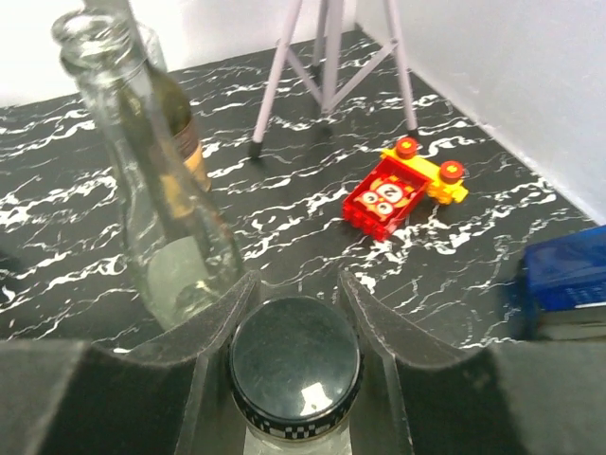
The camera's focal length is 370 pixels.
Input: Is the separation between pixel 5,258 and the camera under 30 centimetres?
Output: no
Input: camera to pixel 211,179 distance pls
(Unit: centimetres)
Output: It's 51.0 centimetres away.
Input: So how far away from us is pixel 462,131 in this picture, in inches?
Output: Somewhere near 23.0 inches.
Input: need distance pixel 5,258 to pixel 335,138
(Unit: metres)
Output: It comes to 0.454 metres.
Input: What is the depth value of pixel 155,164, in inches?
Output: Estimated at 7.5 inches.
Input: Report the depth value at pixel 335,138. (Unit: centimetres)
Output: Roughly 56.7 centimetres.
